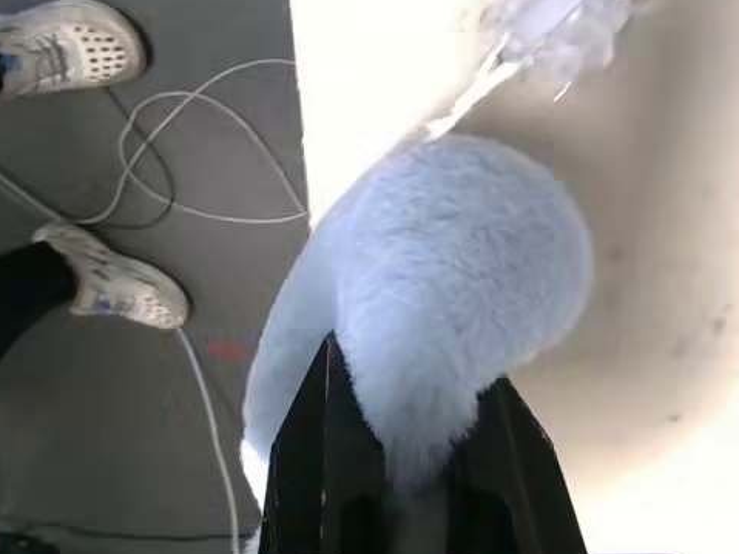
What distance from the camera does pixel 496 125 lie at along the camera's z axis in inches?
4.90

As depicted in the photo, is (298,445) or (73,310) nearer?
(298,445)

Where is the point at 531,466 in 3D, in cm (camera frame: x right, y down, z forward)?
(2.4, 2.8, 8.8)

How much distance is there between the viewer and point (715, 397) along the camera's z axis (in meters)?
0.152

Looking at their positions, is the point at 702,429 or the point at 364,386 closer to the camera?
the point at 364,386

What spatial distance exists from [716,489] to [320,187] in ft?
0.450

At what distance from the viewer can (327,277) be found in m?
0.114

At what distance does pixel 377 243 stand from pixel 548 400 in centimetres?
8.0

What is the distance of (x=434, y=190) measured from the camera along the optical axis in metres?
0.108

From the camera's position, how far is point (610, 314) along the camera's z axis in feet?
0.470

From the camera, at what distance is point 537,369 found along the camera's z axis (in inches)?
6.11

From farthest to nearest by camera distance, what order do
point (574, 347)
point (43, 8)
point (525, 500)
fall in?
1. point (43, 8)
2. point (574, 347)
3. point (525, 500)

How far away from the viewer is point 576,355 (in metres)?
0.151

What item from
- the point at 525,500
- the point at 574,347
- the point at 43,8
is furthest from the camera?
the point at 43,8

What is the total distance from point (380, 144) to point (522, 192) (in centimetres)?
3.4

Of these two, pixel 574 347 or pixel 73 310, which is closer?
pixel 574 347

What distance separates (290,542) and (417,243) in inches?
2.05

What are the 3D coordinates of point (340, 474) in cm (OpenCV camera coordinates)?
(-0.4, 2.8, 8.4)

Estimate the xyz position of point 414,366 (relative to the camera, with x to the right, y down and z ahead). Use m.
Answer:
(0.007, 0.014, 0.096)

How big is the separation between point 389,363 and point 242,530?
1672mm

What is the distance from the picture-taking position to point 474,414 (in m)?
0.096

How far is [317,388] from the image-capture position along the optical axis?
101 millimetres

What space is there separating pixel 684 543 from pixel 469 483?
0.137 meters
